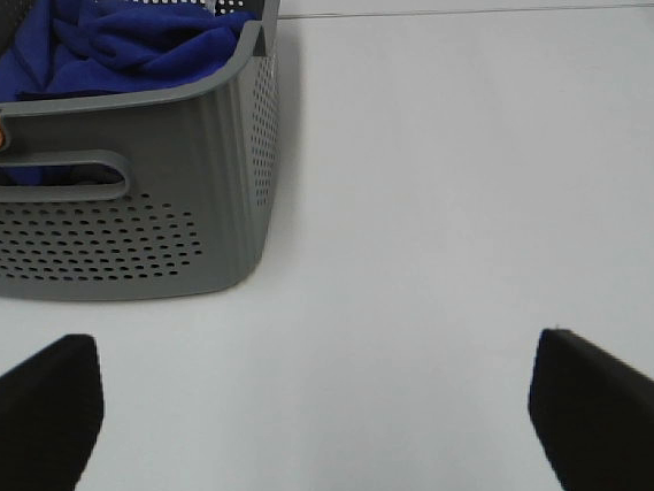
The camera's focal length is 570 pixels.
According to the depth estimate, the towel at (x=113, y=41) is 47.9 centimeters from the camera.
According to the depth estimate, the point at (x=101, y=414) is 12.2 centimeters from the camera.
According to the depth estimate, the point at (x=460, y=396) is 37.9 centimeters from the camera.
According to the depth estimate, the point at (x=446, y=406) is 37.4 centimeters from the camera.
